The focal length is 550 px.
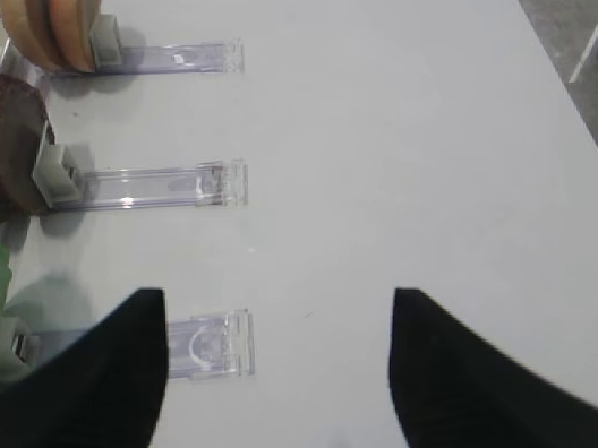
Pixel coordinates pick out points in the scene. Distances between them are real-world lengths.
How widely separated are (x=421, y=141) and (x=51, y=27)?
0.301m

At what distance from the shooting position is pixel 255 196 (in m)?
0.404

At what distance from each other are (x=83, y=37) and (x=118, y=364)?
400 mm

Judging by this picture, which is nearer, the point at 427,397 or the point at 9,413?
the point at 9,413

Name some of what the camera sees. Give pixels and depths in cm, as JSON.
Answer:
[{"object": "floor", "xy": [594, 82], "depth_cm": 160.2}]

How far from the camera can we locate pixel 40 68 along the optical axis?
18.68 inches

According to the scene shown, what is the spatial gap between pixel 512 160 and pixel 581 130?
0.067 metres

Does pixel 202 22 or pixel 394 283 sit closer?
pixel 394 283

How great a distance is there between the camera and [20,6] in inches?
15.44

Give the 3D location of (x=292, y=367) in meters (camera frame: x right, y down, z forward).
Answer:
(-0.004, 0.085, 0.331)

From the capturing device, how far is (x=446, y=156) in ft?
1.403

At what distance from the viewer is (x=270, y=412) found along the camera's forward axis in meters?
0.316

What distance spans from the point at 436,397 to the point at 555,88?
441 mm

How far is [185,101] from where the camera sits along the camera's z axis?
461 millimetres

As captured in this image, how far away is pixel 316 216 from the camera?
0.394 m

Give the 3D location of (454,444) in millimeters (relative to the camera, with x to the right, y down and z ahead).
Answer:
(24, 35, 90)

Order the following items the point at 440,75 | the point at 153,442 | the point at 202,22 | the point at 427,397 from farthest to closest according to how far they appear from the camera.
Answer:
the point at 202,22, the point at 440,75, the point at 153,442, the point at 427,397

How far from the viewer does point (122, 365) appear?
95 mm
